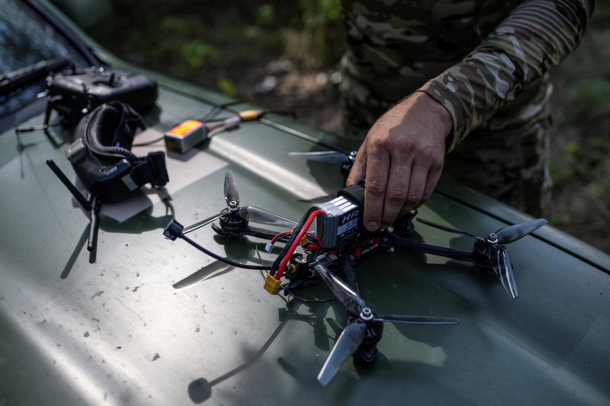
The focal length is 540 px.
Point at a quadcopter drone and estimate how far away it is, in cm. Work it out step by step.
Location: (343, 256)
Edges: (163, 232), (514, 278)
Apparent size = sqrt((514 - 163)^2 + (278 - 232)^2) = 354 px
Physical size: about 38.5 cm
Distance from the camera = focal length * physical size / apparent size = 540 * 38.5 / 354 = 58.7 cm
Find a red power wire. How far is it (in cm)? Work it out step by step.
Location: (295, 243)
Edges: (275, 278), (318, 210)
Apparent size = sqrt((318 - 275)^2 + (278 - 210)^2) = 80 px
Physical size: about 8.2 cm
Distance from the camera = focal length * physical size / apparent size = 540 * 8.2 / 80 = 55.4 cm
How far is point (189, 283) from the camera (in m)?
0.598
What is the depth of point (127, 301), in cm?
57.7
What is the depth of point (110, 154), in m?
0.703
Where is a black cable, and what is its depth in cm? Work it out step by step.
Location: (219, 257)
Edges: (179, 235), (268, 269)
Apparent size = sqrt((268 - 179)^2 + (269 - 235)^2) = 95 px
Physical size: about 10.5 cm
Distance from the camera = focal length * physical size / apparent size = 540 * 10.5 / 95 = 59.7 cm
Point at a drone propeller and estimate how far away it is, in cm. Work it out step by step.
Location: (359, 323)
Edges: (337, 340), (457, 319)
Apparent size = sqrt((457 - 337)^2 + (340 - 319)^2) = 122 px
Physical size: about 11.6 cm
Distance from the camera = focal length * physical size / apparent size = 540 * 11.6 / 122 = 51.3 cm
